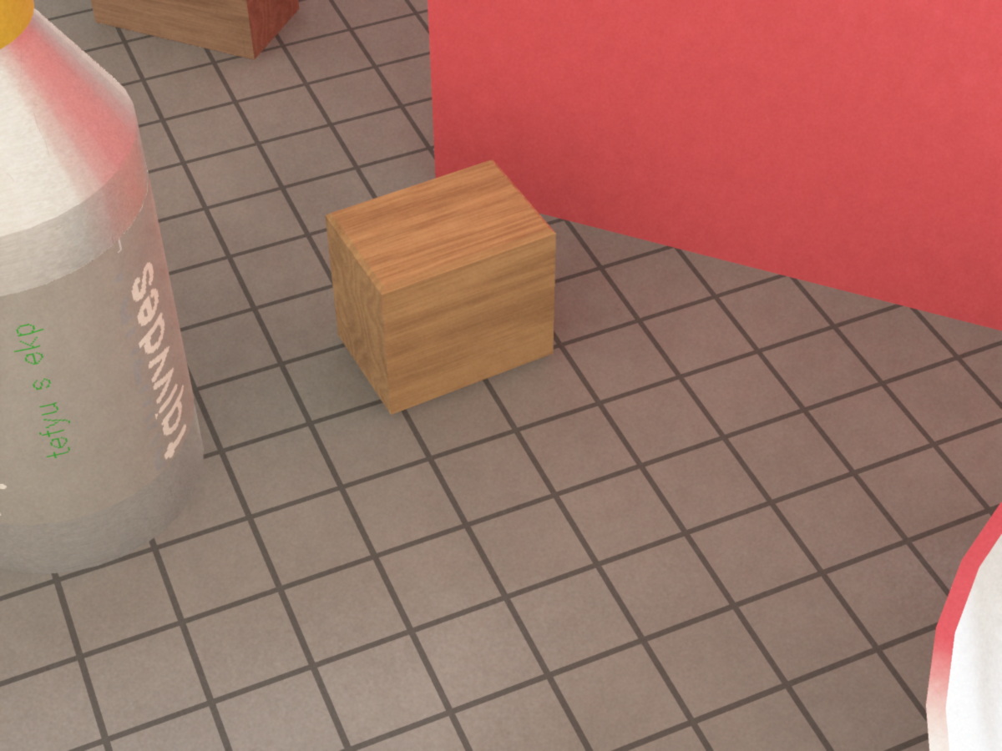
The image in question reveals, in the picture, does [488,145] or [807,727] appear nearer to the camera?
[807,727]

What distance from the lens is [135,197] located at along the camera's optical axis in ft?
0.909

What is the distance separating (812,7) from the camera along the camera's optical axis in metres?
0.325

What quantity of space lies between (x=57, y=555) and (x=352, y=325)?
78 mm

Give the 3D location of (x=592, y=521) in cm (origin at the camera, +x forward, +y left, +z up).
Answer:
(32.4, -1.8, -2.9)

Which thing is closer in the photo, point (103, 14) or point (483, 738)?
point (483, 738)

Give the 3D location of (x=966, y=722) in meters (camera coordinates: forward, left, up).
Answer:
(0.254, -0.073, -0.054)

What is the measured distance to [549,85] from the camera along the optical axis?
364 mm

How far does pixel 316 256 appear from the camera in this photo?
380 millimetres

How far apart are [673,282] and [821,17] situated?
0.073 metres

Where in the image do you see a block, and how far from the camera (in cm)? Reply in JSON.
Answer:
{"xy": [442, 284], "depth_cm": 32.5}

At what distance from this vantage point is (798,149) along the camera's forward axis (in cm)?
34.9

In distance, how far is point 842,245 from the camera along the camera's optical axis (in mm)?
362

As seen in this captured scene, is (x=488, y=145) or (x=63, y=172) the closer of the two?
(x=63, y=172)

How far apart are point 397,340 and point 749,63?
0.307 feet

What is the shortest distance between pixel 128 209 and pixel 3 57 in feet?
0.111

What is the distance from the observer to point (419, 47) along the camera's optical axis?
0.440 m

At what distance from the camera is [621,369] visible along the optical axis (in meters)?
0.354
